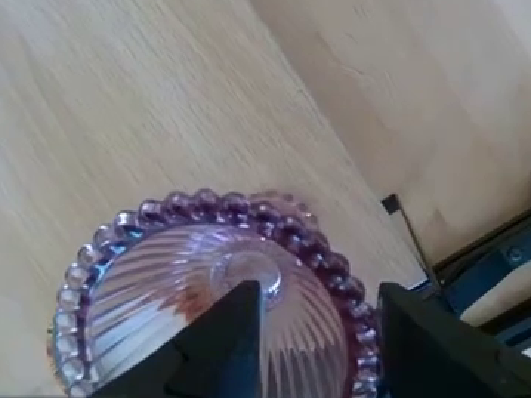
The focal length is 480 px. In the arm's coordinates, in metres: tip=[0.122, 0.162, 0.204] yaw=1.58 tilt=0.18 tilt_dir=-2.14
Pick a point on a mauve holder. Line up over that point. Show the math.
Mauve holder: pixel (181, 247)
Spot straight below the gripper: (327, 286)
Gap right in the picture: about -0.038 m
Gap up in the picture: about 0.007 m
Picture right, in the arm's axes = (cos(yaw), sin(yaw)) = (cos(1.58), sin(1.58)) = (-0.009, 1.000)
Picture up, in the arm's axes = (-sin(yaw), cos(yaw)) = (-1.000, -0.009)
Move = gap right * picture right + gap up * picture up = -0.038 * (-0.009, 1.000) + 0.007 * (-1.000, -0.009) = (-0.007, -0.038) m
New position = tip + move = (0.122, 0.162) + (-0.007, -0.038) = (0.115, 0.124) m
Distance to move = sqrt((-0.007)^2 + (-0.038)^2) = 0.039 m
Lined up to begin with (within 0.02 m)? 0.039 >= 0.02, so no
